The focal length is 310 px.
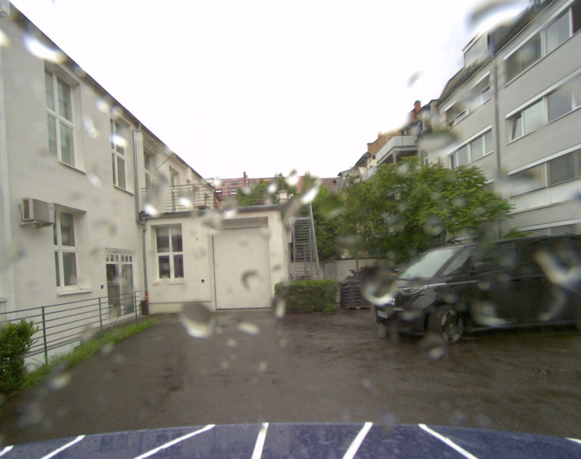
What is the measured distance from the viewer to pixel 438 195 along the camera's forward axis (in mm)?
17208

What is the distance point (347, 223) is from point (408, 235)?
4296 millimetres

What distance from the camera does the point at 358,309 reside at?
9.90m

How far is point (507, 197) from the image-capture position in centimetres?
1802

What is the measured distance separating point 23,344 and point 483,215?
17.2m

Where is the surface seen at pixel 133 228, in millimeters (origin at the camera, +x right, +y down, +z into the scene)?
(-6184, -29, 11622)

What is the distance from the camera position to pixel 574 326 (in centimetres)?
564

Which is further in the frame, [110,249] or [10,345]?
[110,249]

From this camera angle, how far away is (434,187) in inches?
751

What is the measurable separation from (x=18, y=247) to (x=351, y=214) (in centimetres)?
1448

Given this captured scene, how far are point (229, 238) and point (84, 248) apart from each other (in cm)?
536

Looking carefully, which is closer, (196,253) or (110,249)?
(110,249)

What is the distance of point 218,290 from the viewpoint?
1244cm

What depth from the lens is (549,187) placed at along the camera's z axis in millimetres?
15712

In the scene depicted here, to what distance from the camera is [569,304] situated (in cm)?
570

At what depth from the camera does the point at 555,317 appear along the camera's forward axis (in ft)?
18.5

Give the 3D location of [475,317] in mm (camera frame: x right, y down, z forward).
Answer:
(3226, 1585, 5547)

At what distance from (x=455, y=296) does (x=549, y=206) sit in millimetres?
13858

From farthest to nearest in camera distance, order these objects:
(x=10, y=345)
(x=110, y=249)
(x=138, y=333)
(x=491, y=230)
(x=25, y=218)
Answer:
(x=491, y=230)
(x=110, y=249)
(x=138, y=333)
(x=25, y=218)
(x=10, y=345)

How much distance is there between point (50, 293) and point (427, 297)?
28.7ft

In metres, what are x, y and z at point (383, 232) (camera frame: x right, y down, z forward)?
(5.04, 0.28, 17.52)

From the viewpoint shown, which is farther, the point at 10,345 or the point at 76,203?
the point at 76,203

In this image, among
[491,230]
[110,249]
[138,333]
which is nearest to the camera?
[138,333]
